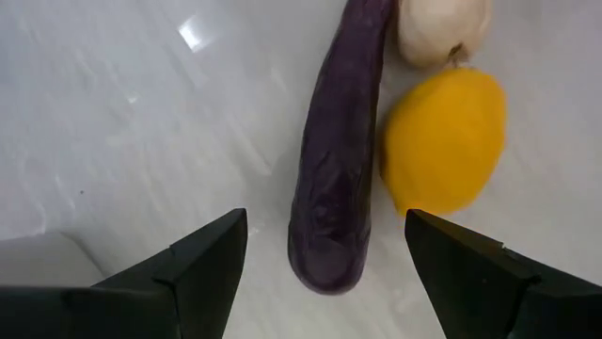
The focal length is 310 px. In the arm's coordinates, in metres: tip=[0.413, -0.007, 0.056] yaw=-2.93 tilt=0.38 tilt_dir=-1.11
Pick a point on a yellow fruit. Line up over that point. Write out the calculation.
Yellow fruit: at (443, 141)
Where the gripper would land: (332, 216)
Error right in the picture ≈ 0.045 m
Error up in the picture ≈ 0.031 m
Picture right, in the arm's axes = (cos(yaw), sin(yaw)) = (cos(-2.93), sin(-2.93)) = (-0.978, -0.210)
Picture up, in the arm's axes = (-sin(yaw), cos(yaw)) = (0.210, -0.978)
Move = error right × picture right + error up × picture up = 0.045 × (-0.978, -0.210) + 0.031 × (0.210, -0.978) = (-0.037, -0.040) m
New position = tip + move = (0.413, -0.007) + (-0.037, -0.040) = (0.376, -0.047) m
Distance to move = √((-0.037)² + (-0.040)²) = 0.054 m
Lined up before the move (within 0.02 m)? 0.054 ≥ 0.02, so no
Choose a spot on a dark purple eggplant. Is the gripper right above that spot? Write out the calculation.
Dark purple eggplant: at (334, 179)
Where the gripper would land: (332, 216)
Error right in the picture ≈ 0.000 m
Error up in the picture ≈ 0.016 m
Picture right, in the arm's axes = (cos(yaw), sin(yaw)) = (cos(-2.93), sin(-2.93)) = (-0.978, -0.210)
Picture up, in the arm's axes = (-sin(yaw), cos(yaw)) = (0.210, -0.978)
Move = error right × picture right + error up × picture up = 0.000 × (-0.978, -0.210) + 0.016 × (0.210, -0.978) = (0.003, -0.016) m
New position = tip + move = (0.413, -0.007) + (0.003, -0.016) = (0.416, -0.023) m
Distance to move = √(0.003² + (-0.016)²) = 0.016 m
Lined up (within 0.02 m)? 0.016 < 0.02, so yes
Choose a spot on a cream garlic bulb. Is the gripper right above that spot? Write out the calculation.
Cream garlic bulb: at (439, 27)
Where the gripper would land: (332, 216)
Error right in the picture ≈ 0.045 m
Error up in the picture ≈ 0.079 m
Picture right, in the arm's axes = (cos(yaw), sin(yaw)) = (cos(-2.93), sin(-2.93)) = (-0.978, -0.210)
Picture up, in the arm's axes = (-sin(yaw), cos(yaw)) = (0.210, -0.978)
Move = error right × picture right + error up × picture up = 0.045 × (-0.978, -0.210) + 0.079 × (0.210, -0.978) = (-0.027, -0.087) m
New position = tip + move = (0.413, -0.007) + (-0.027, -0.087) = (0.386, -0.094) m
Distance to move = √((-0.027)² + (-0.087)²) = 0.091 m
Lined up (within 0.02 m)? 0.091 ≥ 0.02, so no
